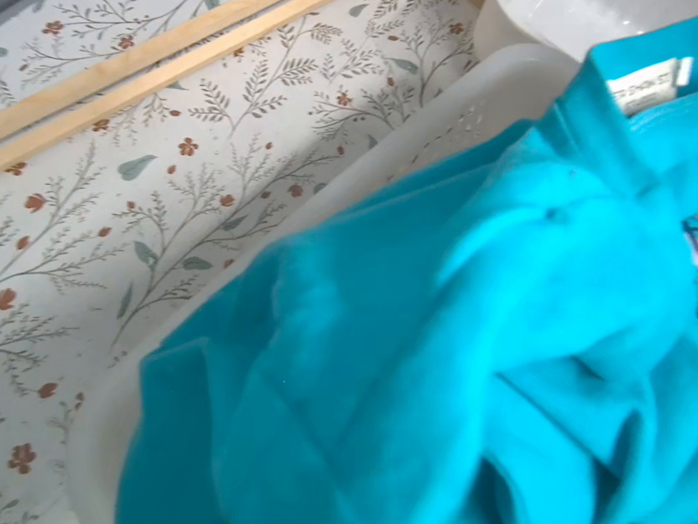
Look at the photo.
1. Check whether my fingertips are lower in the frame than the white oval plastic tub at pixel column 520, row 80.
yes
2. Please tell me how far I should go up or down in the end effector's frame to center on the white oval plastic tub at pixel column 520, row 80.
3.9 cm up
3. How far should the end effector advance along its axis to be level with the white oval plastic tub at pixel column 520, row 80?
22.5 cm
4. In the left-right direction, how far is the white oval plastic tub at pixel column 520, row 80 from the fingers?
13.1 cm to the right
